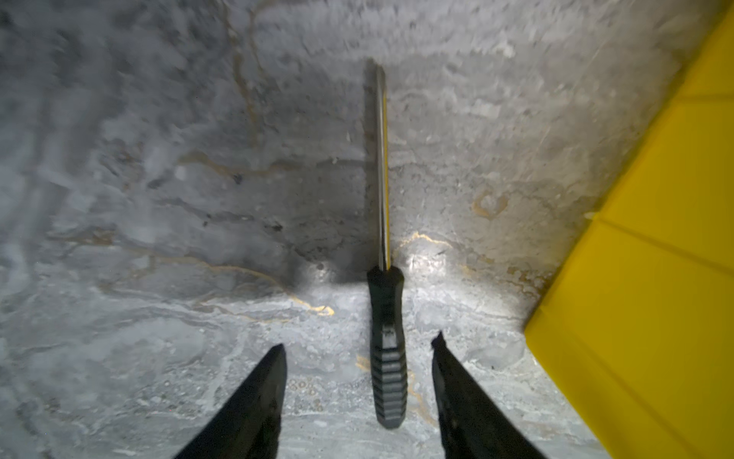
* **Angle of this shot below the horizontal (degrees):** 70
